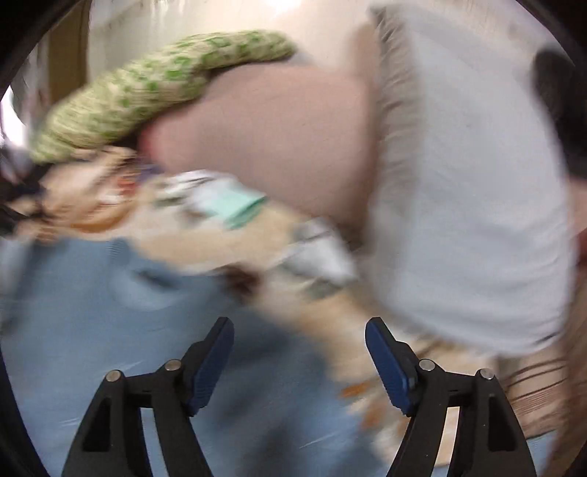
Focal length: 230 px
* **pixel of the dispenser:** can't see any dispenser
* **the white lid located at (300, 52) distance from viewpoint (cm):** no white lid visible
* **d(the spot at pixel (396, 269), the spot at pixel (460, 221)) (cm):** 7
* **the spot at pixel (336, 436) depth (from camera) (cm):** 15
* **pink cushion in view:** yes
